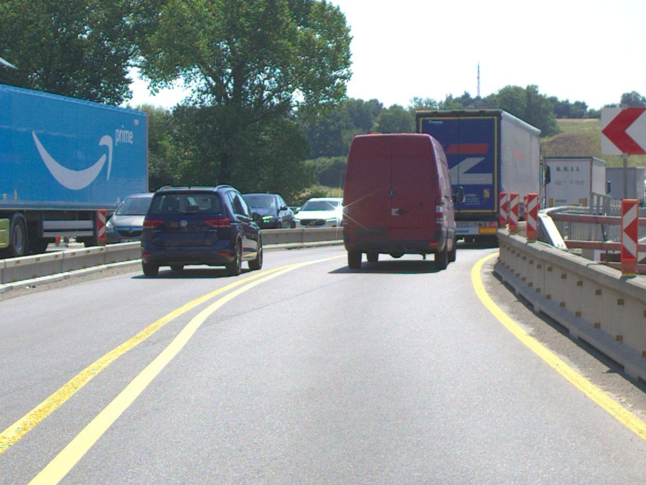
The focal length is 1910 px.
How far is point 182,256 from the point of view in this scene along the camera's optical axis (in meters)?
33.5

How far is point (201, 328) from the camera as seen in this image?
2172 cm

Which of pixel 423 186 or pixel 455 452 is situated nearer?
pixel 455 452

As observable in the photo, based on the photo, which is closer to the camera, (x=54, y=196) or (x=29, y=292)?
(x=29, y=292)

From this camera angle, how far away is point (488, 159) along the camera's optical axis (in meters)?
56.9

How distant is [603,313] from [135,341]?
195 inches

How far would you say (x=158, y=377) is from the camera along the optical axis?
16.3 meters

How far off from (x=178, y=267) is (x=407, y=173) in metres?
4.93

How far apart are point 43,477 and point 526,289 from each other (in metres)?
20.2

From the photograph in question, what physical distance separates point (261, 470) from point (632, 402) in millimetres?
4757

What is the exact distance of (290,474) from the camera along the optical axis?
11.0 m

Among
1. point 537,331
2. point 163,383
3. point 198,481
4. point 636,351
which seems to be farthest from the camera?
point 537,331

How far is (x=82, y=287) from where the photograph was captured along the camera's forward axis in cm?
3111

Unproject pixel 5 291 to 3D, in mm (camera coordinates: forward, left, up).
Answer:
(27334, 4563, -701)

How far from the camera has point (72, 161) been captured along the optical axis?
4743cm

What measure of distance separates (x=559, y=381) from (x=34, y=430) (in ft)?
18.0

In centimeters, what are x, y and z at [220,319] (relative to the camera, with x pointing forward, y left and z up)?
(2309, 125, -93)

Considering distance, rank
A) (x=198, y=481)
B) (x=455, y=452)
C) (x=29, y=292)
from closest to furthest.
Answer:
(x=198, y=481)
(x=455, y=452)
(x=29, y=292)

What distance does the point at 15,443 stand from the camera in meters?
12.0

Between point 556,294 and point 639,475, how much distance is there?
13.7 metres

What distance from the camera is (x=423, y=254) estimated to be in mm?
36037

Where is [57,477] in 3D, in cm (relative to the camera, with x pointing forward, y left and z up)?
(1063, 149, -130)

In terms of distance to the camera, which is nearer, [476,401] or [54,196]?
[476,401]
